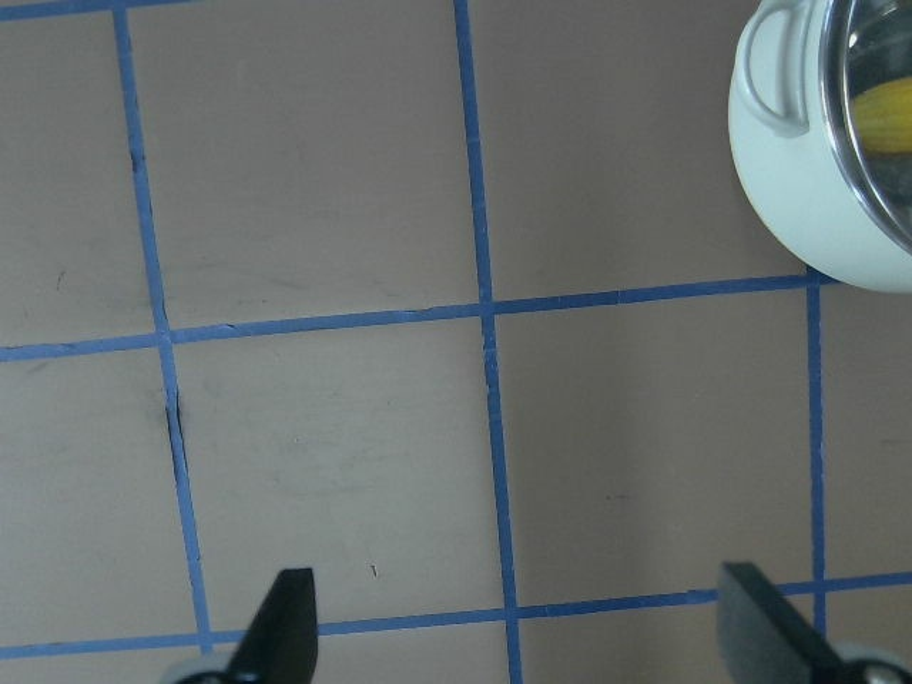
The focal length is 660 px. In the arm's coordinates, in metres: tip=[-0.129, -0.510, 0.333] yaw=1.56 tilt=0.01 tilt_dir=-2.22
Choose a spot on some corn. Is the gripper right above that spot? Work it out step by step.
Corn: pixel (881, 110)
Where the gripper would land: (480, 376)
Offset right in the image ≈ 0.241 m
Offset up in the image ≈ 0.172 m
Image right, in the arm's axes = (cos(yaw), sin(yaw)) = (cos(1.56), sin(1.56)) = (0.011, 1.000)
Image up, in the arm's axes = (-sin(yaw), cos(yaw)) = (-1.000, 0.011)
Move = offset right × image right + offset up × image up = 0.241 × (0.011, 1.000) + 0.172 × (-1.000, 0.011) = (-0.169, 0.243) m
Goal = tip + move = (-0.129, -0.510) + (-0.169, 0.243) = (-0.298, -0.267) m
Length of the move = √((-0.169)² + 0.243²) = 0.296 m
Lined up (within 0.02 m)? 0.296 ≥ 0.02, so no
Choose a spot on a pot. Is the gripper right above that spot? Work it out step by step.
Pot: pixel (834, 198)
Where the gripper would land: (480, 376)
Offset right in the image ≈ 0.194 m
Offset up in the image ≈ 0.115 m
Image right, in the arm's axes = (cos(yaw), sin(yaw)) = (cos(1.56), sin(1.56)) = (0.011, 1.000)
Image up, in the arm's axes = (-sin(yaw), cos(yaw)) = (-1.000, 0.011)
Move = offset right × image right + offset up × image up = 0.194 × (0.011, 1.000) + 0.115 × (-1.000, 0.011) = (-0.113, 0.195) m
Goal = tip + move = (-0.129, -0.510) + (-0.113, 0.195) = (-0.242, -0.315) m
Length of the move = √((-0.113)² + 0.195²) = 0.225 m
Lined up (within 0.02 m)? 0.225 ≥ 0.02, so no
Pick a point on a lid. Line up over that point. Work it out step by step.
Lid: pixel (865, 42)
Where the gripper would land: (480, 376)
Offset right in the image ≈ 0.252 m
Offset up in the image ≈ 0.224 m
Image right, in the arm's axes = (cos(yaw), sin(yaw)) = (cos(1.56), sin(1.56)) = (0.011, 1.000)
Image up, in the arm's axes = (-sin(yaw), cos(yaw)) = (-1.000, 0.011)
Move = offset right × image right + offset up × image up = 0.252 × (0.011, 1.000) + 0.224 × (-1.000, 0.011) = (-0.221, 0.254) m
Goal = tip + move = (-0.129, -0.510) + (-0.221, 0.254) = (-0.350, -0.256) m
Length of the move = √((-0.221)² + 0.254²) = 0.337 m
Lined up before the move (within 0.02 m)? 0.337 ≥ 0.02, so no
